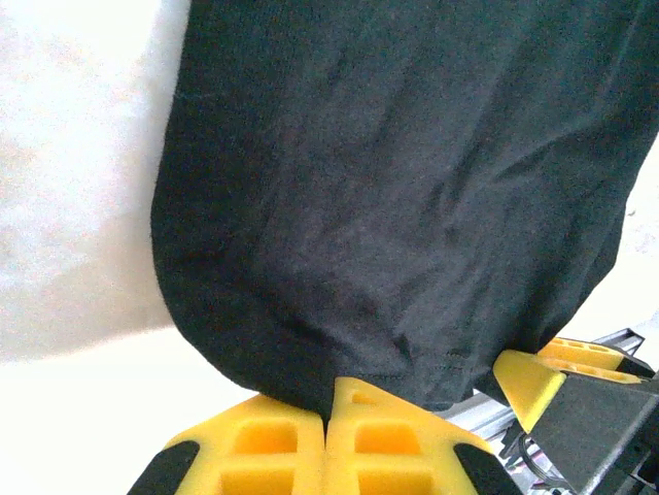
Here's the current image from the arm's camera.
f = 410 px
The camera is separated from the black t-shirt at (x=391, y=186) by 11.3cm.
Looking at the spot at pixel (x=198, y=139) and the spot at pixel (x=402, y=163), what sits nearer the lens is the spot at pixel (x=198, y=139).
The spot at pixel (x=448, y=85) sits 10.8cm from the camera.
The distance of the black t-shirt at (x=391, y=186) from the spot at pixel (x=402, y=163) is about 0.7cm.
